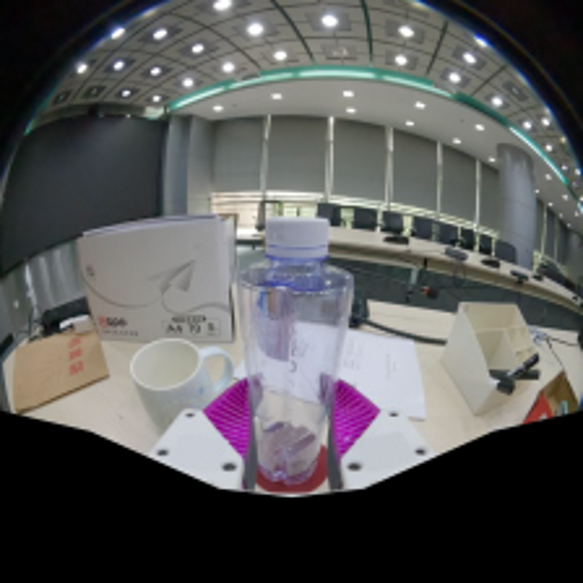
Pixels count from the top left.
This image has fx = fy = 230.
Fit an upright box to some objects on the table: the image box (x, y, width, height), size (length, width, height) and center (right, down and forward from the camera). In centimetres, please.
1. white mug: [130, 338, 104, 94], [9.9, 8.6, 9.8], [-12.5, 11.5, 21.8] cm

